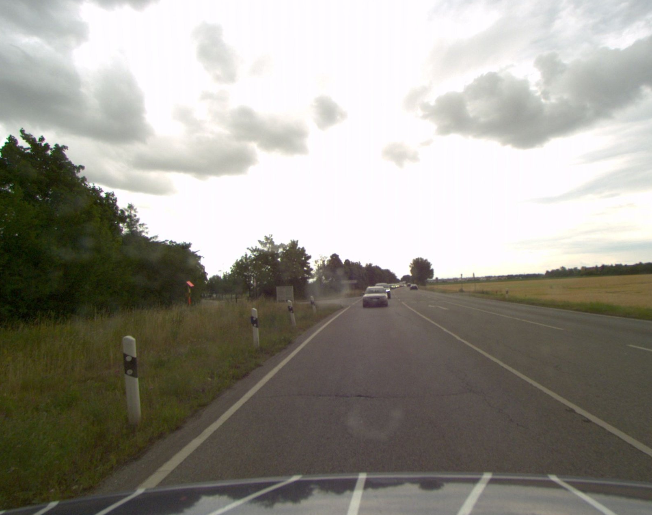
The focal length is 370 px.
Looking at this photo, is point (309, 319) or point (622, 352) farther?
point (309, 319)

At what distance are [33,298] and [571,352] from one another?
18184 mm

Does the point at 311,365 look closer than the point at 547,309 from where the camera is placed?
Yes

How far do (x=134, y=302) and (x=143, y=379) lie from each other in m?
15.6

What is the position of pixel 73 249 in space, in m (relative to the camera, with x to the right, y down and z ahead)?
(-10.77, -0.26, 17.43)

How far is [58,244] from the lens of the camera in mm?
17478

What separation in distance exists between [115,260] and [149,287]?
245cm

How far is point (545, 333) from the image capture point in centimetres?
1050

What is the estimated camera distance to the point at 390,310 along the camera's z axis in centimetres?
2206

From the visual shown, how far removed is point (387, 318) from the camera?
664 inches

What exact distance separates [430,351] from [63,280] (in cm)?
1595

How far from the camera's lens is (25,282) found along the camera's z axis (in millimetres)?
15527

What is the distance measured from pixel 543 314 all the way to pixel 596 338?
7.61 m

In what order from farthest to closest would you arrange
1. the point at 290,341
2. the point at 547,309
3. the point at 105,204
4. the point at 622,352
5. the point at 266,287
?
the point at 266,287 > the point at 105,204 > the point at 547,309 > the point at 290,341 > the point at 622,352

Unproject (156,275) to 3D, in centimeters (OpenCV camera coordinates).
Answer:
(-1010, 120, 2387)

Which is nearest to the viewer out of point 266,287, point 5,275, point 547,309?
point 5,275

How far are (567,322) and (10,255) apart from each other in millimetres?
20760

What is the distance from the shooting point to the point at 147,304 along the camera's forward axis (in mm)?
22010

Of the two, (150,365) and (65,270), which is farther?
(65,270)

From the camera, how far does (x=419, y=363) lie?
727cm

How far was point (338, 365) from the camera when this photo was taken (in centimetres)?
749

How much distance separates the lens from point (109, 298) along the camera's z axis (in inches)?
779

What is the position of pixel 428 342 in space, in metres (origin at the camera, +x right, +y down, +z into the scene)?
(2.86, 2.33, 9.73)
